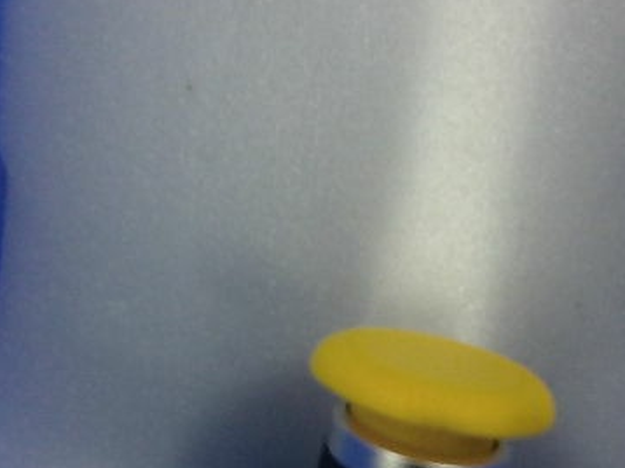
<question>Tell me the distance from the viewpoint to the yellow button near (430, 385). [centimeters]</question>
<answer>13.8 centimeters</answer>
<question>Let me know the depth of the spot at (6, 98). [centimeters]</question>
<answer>16.3 centimeters</answer>
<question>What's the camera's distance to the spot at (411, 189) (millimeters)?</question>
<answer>157 millimeters</answer>
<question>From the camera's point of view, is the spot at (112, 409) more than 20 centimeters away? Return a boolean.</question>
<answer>false</answer>
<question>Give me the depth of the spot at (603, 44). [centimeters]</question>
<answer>15.2 centimeters</answer>
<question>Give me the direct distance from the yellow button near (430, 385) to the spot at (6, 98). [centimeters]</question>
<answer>10.0 centimeters</answer>
